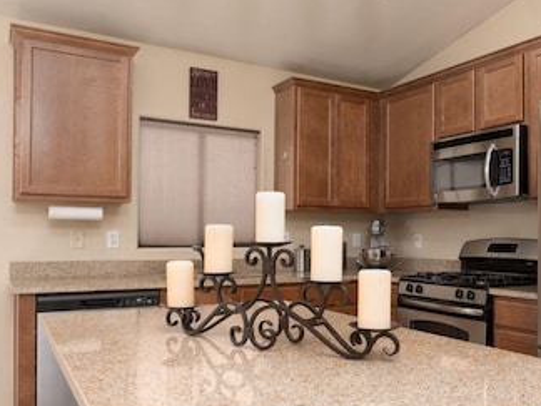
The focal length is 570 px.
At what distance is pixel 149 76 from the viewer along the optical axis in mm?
3879

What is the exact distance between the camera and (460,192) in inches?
133

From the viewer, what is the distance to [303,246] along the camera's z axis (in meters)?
4.21

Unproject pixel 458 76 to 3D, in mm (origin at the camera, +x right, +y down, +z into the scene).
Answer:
(1197, -807, 3525)

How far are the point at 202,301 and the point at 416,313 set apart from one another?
125cm

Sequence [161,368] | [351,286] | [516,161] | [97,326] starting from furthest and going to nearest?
1. [351,286]
2. [516,161]
3. [97,326]
4. [161,368]

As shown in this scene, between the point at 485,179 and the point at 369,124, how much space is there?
1241 millimetres

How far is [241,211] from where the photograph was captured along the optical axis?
4.19m

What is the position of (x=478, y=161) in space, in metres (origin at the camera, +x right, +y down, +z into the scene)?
(1.24, -0.25, 3.26)

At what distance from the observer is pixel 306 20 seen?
12.2 feet

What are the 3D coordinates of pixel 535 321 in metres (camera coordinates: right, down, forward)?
(1.24, 0.56, 2.48)

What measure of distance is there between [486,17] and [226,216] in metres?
2.25

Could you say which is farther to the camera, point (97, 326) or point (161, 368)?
point (97, 326)

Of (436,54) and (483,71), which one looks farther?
(436,54)

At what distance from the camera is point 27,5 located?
347cm

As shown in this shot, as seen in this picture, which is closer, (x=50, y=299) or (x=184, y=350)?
(x=184, y=350)

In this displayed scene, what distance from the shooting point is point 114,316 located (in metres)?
1.93

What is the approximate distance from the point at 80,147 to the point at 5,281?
89 centimetres

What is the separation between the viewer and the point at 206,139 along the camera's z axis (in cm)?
411

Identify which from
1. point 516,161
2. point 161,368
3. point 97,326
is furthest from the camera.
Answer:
point 516,161

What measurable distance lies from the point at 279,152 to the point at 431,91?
1155 mm

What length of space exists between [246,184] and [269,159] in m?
0.25

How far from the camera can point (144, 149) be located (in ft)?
12.8
